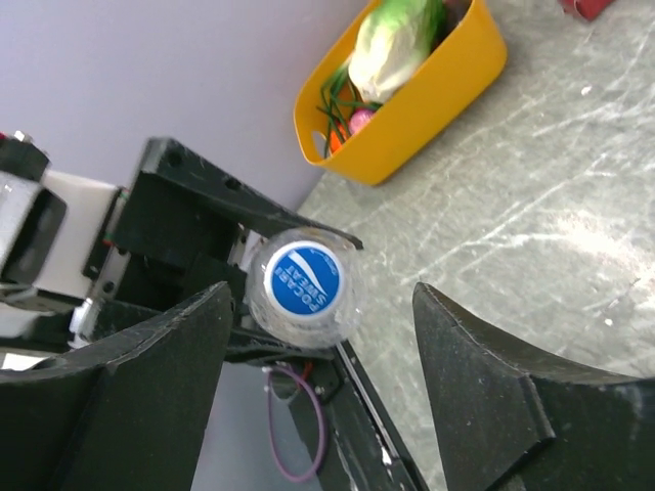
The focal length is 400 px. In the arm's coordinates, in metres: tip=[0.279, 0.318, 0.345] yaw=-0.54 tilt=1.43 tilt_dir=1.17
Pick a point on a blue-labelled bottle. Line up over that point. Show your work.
Blue-labelled bottle: at (305, 285)
Spot straight below the gripper: (320, 293)
Gap right in the picture: about -0.003 m
Gap up in the picture: about 0.002 m
Picture right, in the arm's axes = (cos(yaw), sin(yaw)) = (cos(-0.54), sin(-0.54)) = (0.858, -0.514)
Picture up, in the arm's axes = (-sin(yaw), cos(yaw)) = (0.514, 0.858)
Move = gap right * picture right + gap up * picture up = -0.003 * (0.858, -0.514) + 0.002 * (0.514, 0.858) = (-0.002, 0.003) m
Target = tip + move = (0.279, 0.318) + (-0.002, 0.003) = (0.277, 0.321) m
Distance to move = sqrt((-0.002)^2 + 0.003^2) = 0.004 m
Lined up before moving (within 0.02 m)? 0.004 < 0.02, so yes
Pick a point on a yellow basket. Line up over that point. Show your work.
Yellow basket: at (467, 61)
Spot straight below the gripper: (320, 293)
Gap right in the picture: about -0.018 m, ignoring height (the point only appears right of the landing spot because of the viewpoint)
Gap up in the picture: about 0.374 m
Picture right, in the arm's axes = (cos(yaw), sin(yaw)) = (cos(-0.54), sin(-0.54)) = (0.858, -0.514)
Picture up, in the arm's axes = (-sin(yaw), cos(yaw)) = (0.514, 0.858)
Move = gap right * picture right + gap up * picture up = -0.018 * (0.858, -0.514) + 0.374 * (0.514, 0.858) = (0.177, 0.330) m
Target = tip + move = (0.279, 0.318) + (0.177, 0.330) = (0.456, 0.648) m
Distance to move = sqrt(0.177^2 + 0.330^2) = 0.374 m
Lined up before moving (within 0.02 m)? 0.374 >= 0.02, so no
